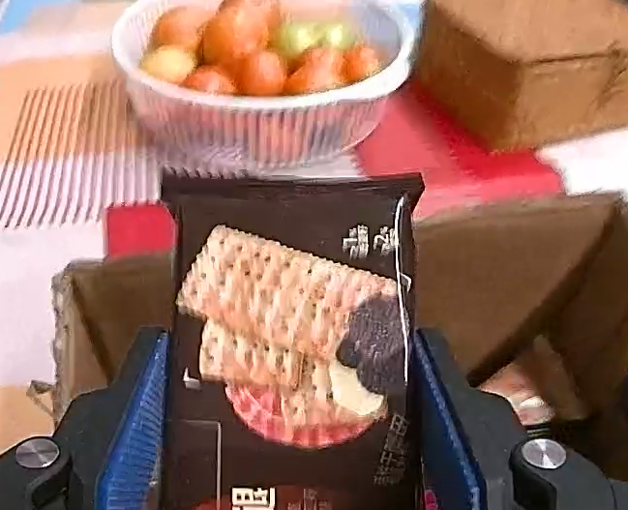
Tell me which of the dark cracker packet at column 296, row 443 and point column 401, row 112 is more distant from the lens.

point column 401, row 112

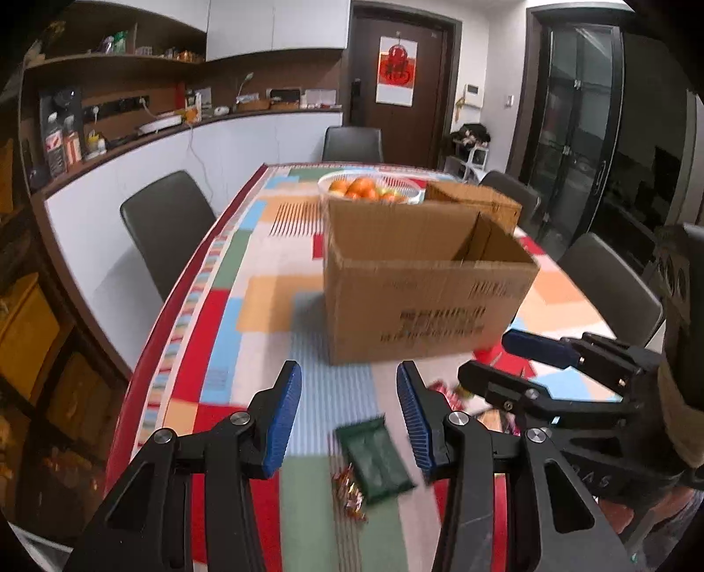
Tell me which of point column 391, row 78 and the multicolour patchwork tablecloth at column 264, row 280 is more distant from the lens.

point column 391, row 78

